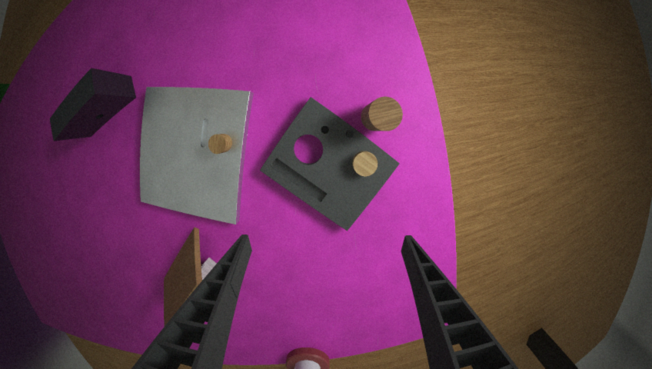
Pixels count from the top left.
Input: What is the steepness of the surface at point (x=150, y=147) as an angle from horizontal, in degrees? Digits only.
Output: 0
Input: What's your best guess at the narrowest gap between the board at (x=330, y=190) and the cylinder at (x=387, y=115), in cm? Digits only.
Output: 1.1
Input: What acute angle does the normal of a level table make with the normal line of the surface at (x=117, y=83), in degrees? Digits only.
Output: 90
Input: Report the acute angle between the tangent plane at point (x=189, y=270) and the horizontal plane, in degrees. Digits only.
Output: 57
